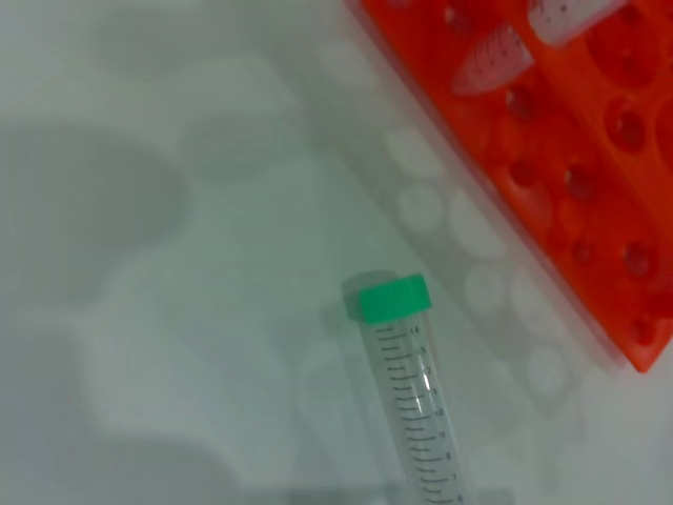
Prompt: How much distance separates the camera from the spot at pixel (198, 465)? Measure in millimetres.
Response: 173 millimeters

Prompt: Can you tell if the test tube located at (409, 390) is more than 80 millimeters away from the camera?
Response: Yes

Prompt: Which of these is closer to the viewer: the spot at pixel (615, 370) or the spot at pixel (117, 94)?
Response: The spot at pixel (117, 94)

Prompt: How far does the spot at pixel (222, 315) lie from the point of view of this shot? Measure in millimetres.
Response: 181 millimeters

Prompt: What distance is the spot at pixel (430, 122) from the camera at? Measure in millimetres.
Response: 217 millimeters

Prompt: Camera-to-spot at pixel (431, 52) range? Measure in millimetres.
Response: 211 millimeters

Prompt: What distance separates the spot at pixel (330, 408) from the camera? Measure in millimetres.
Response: 189 millimeters

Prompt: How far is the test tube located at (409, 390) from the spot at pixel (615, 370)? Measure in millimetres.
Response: 91 millimeters

